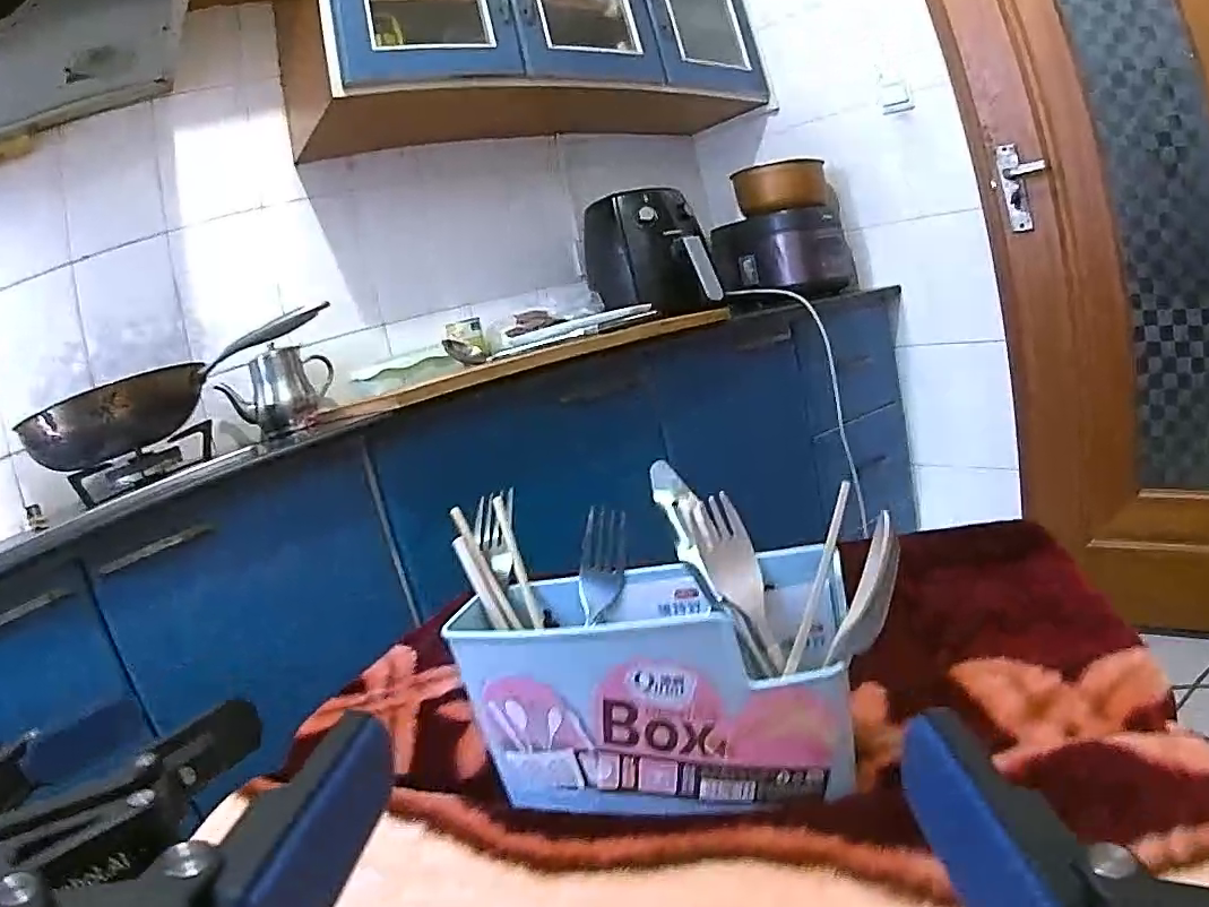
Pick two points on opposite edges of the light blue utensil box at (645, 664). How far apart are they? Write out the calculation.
True span: about 12.5 cm
Edges: (633, 569), (665, 813)
Span in the image = sqrt((665 - 633)^2 + (813 - 569)^2) = 246 px
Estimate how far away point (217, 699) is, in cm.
69.3
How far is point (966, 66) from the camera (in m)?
1.05
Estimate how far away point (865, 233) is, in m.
1.49
